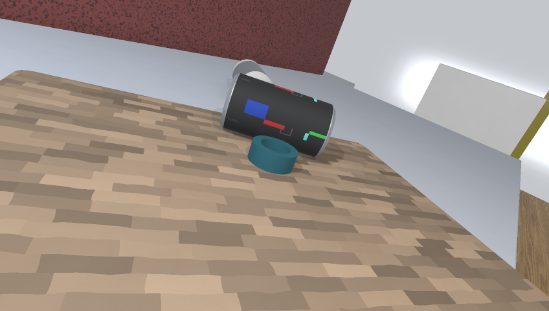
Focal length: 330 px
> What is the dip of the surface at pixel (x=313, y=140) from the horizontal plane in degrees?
79
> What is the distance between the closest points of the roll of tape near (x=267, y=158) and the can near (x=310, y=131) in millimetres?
8
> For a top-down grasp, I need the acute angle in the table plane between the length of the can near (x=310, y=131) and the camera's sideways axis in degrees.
1
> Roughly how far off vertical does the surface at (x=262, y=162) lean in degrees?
0
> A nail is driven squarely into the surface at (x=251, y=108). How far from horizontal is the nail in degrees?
12
